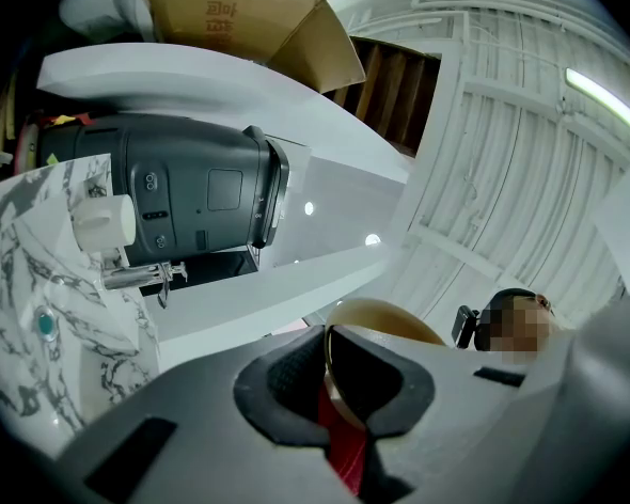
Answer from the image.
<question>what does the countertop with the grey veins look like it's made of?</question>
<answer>marble, or something marble-look</answer>
<question>What's the camera's distance to the spot at (383, 278)? Tell me briefly.</question>
<answer>Its depth is about 6.9 feet.</answer>
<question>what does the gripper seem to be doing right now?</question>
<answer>holding a round, yellowish-tan item</answer>
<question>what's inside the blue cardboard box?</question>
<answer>the cardboard box is brown, not blue</answer>
